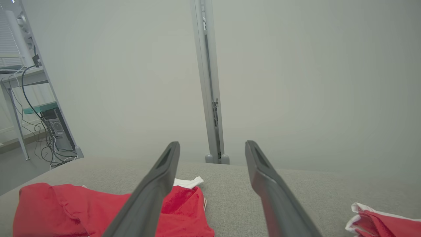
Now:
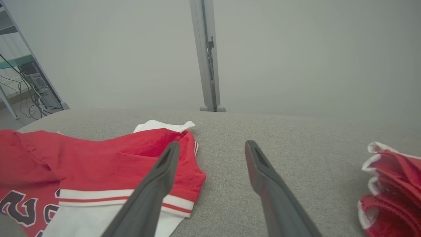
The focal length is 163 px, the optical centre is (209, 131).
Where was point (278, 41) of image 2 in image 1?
[272, 102]
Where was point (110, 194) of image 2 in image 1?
out of view
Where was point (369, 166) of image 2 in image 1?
[350, 226]
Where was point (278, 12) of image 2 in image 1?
[271, 81]
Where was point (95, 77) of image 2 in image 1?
[112, 126]
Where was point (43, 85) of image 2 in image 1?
[60, 129]
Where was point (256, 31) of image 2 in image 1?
[254, 94]
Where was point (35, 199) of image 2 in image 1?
out of view
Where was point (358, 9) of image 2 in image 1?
[338, 78]
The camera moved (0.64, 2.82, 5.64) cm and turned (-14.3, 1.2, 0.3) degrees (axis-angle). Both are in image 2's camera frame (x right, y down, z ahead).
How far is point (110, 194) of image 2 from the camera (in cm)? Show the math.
In image 1: out of view, so can't triangulate
Estimated depth ≈ 18.4 cm
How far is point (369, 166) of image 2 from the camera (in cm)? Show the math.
In image 1: (350, 226)
Lens distortion: too large to triangulate
Estimated depth ≈ 16.1 cm
